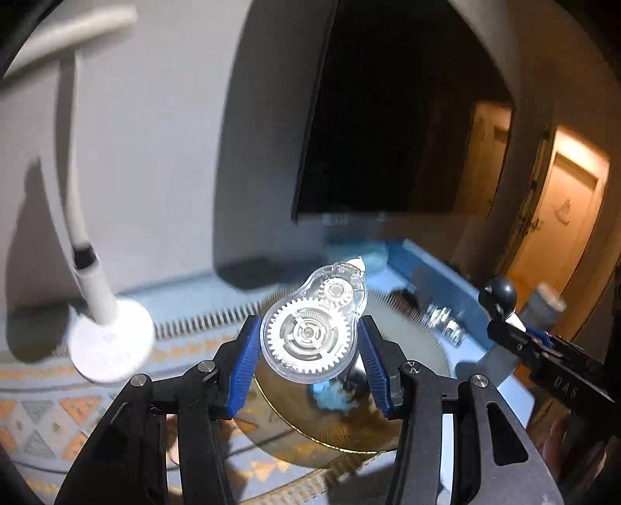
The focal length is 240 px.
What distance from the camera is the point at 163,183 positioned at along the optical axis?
285 millimetres

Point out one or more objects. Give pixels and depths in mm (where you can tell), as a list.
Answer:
- patterned tabletop (46,404)
- golden bowl (342,434)
- dark-headed figurine (501,293)
- clear tape roller (311,333)
- white lamp (110,346): 232 mm

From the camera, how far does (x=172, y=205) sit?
0.31 meters

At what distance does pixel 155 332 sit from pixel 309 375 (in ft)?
0.99

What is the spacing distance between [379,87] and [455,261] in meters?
1.20

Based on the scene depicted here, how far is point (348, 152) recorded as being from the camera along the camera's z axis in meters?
0.30

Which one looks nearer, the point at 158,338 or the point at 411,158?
the point at 158,338

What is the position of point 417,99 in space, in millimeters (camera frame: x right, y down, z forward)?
(187, -271, 306)

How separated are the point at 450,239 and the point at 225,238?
0.99 m

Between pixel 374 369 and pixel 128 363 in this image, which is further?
pixel 128 363

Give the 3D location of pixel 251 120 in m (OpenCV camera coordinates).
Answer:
(-0.083, -0.206, 0.305)

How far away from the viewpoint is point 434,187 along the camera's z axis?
0.47 meters

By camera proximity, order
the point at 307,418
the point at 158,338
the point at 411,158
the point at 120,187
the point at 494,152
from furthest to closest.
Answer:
the point at 494,152
the point at 411,158
the point at 158,338
the point at 120,187
the point at 307,418

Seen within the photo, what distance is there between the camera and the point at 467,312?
41.8 cm

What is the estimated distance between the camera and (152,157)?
0.26 metres

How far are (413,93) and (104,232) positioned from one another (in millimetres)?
534

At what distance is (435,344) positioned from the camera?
0.989ft

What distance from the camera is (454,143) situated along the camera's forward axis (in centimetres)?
42.9
